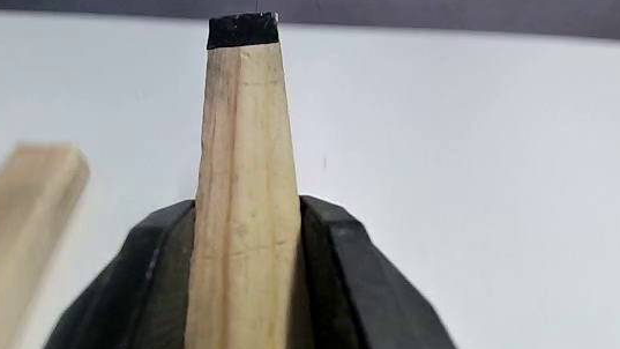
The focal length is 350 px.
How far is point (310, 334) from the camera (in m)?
0.07
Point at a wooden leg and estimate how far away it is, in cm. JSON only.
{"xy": [240, 164], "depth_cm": 9.7}
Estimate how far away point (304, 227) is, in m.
0.09
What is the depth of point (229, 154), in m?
0.10
